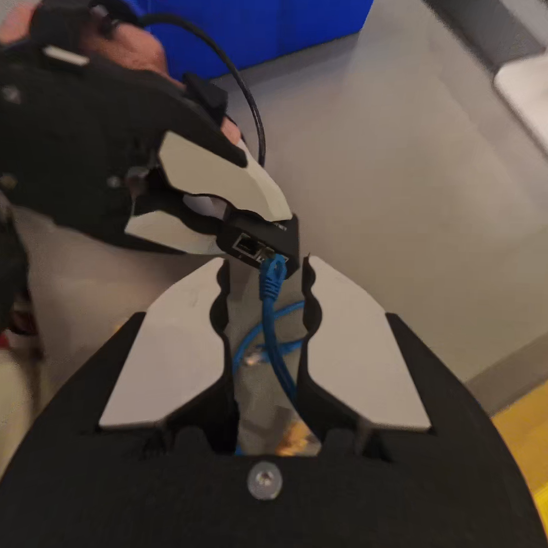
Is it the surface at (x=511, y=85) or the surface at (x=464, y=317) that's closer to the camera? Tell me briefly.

Closer: the surface at (x=464, y=317)

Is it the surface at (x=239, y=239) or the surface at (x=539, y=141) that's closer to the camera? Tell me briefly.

Closer: the surface at (x=239, y=239)

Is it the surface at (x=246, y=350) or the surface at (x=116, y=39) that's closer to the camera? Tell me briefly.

Closer: the surface at (x=116, y=39)

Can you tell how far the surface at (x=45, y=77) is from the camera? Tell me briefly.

10.1 cm, roughly.

